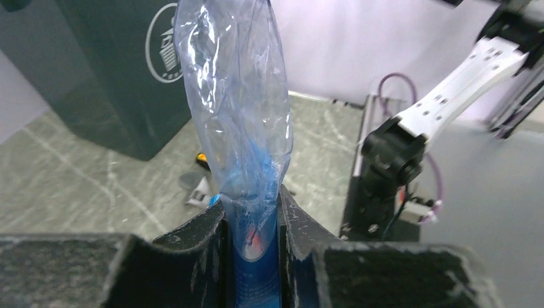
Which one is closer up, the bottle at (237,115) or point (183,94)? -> The bottle at (237,115)
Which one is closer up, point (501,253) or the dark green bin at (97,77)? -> The dark green bin at (97,77)
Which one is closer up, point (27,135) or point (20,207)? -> Point (20,207)
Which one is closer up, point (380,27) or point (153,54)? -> Point (153,54)
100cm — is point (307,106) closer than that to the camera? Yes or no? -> Yes
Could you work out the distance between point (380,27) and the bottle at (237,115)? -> Approximately 57.1cm
